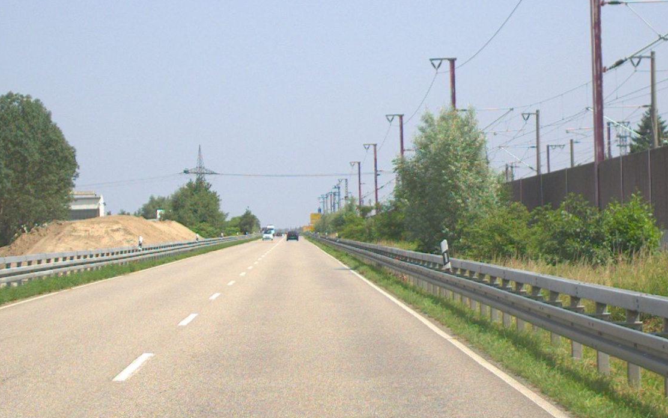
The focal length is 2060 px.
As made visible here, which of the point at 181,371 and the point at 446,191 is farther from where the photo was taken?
the point at 446,191

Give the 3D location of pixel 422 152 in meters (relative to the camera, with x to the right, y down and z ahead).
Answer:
(3.32, -2.11, 77.74)

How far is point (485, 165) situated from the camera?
249 ft

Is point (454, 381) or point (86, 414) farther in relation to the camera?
point (454, 381)

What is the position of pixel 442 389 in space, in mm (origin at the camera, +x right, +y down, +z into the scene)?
(1029, 1701, 19515)

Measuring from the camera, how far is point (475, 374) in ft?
71.4

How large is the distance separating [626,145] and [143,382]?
161 ft

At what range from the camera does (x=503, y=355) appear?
24.6 metres

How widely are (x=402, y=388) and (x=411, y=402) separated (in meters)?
1.50

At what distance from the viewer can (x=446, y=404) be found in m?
17.9

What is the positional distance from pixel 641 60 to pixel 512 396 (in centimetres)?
4972

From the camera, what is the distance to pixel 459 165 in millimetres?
75625

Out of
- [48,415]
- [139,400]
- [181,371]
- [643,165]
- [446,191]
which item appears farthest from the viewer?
[446,191]

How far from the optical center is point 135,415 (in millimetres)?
16745

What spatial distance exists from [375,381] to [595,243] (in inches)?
959

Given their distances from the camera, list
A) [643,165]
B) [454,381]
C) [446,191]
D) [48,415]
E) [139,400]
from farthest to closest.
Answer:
1. [446,191]
2. [643,165]
3. [454,381]
4. [139,400]
5. [48,415]

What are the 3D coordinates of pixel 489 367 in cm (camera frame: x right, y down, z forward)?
(172, 174, 2268)

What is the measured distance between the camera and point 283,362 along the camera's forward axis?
23.2m

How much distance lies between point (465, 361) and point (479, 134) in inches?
2061

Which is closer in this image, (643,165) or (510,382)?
(510,382)

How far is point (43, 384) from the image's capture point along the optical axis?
19.9m

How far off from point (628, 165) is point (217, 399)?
48051mm

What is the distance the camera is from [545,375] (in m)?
20.8
